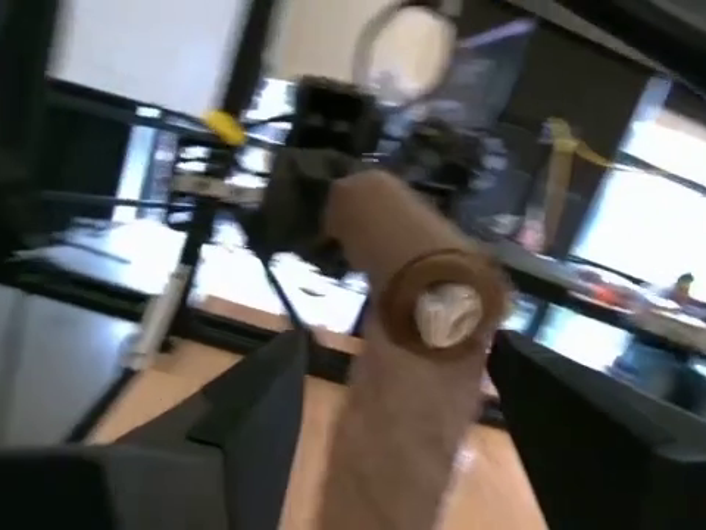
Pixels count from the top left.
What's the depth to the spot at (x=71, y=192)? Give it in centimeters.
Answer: 251.6 centimeters.
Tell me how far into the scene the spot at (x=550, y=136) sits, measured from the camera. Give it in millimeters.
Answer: 1430 millimeters.
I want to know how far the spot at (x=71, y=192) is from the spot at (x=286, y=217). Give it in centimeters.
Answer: 270.2 centimeters.
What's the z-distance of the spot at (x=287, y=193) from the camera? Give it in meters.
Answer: 0.264 meters.
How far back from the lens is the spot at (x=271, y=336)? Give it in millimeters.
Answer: 748 millimeters.
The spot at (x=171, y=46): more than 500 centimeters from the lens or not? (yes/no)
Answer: No.
